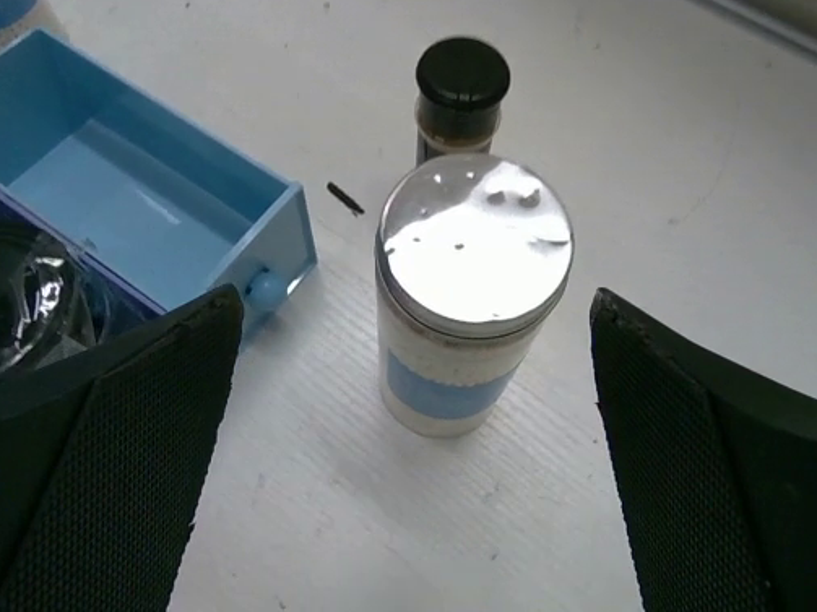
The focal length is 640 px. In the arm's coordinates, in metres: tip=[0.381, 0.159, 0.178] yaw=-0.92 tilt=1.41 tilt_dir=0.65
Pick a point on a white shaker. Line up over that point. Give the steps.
White shaker: pixel (475, 239)
Where the gripper would land: (407, 450)
Gap right in the picture ≈ 0.017 m
Gap up in the picture ≈ 0.029 m
Picture right, in the arm's axes = (cos(yaw), sin(yaw)) = (cos(-0.92), sin(-0.92)) = (0.606, -0.796)
Picture up, in the arm's axes = (-sin(yaw), cos(yaw)) = (0.796, 0.606)
Move = gap right * picture right + gap up * picture up = 0.017 * (0.606, -0.796) + 0.029 * (0.796, 0.606) = (0.033, 0.004) m
Goal = tip + move = (0.381, 0.159) + (0.033, 0.004) = (0.414, 0.163) m
Length of the move = sqrt(0.033^2 + 0.004^2) = 0.033 m
Lined up to begin with (within 0.02 m)? 0.033 >= 0.02, so no
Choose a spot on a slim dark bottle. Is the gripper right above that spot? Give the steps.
Slim dark bottle: pixel (463, 77)
Where the gripper would land: (407, 450)
Gap right in the picture ≈ 0.018 m
Gap up in the picture ≈ 0.132 m
Picture right, in the arm's axes = (cos(yaw), sin(yaw)) = (cos(-0.92), sin(-0.92)) = (0.606, -0.796)
Picture up, in the arm's axes = (-sin(yaw), cos(yaw)) = (0.796, 0.606)
Move = gap right * picture right + gap up * picture up = 0.018 * (0.606, -0.796) + 0.132 * (0.796, 0.606) = (0.116, 0.066) m
Goal = tip + move = (0.381, 0.159) + (0.116, 0.066) = (0.497, 0.225) m
Length of the move = sqrt(0.116^2 + 0.066^2) = 0.133 m
Lined up (within 0.02 m)? 0.133 >= 0.02, so no
